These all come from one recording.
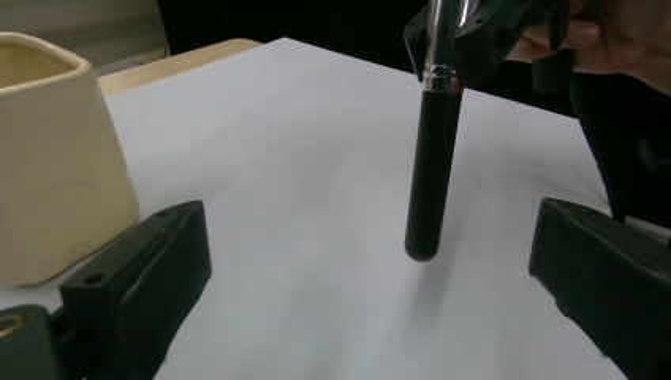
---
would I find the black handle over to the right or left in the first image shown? Right.
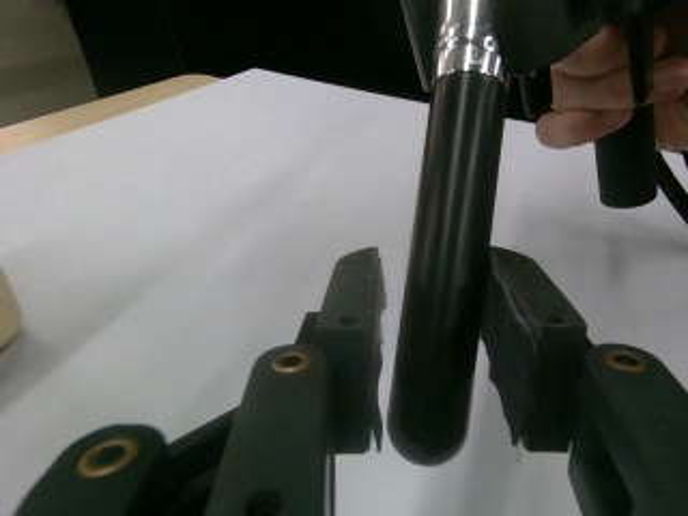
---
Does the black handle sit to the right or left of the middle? Right.
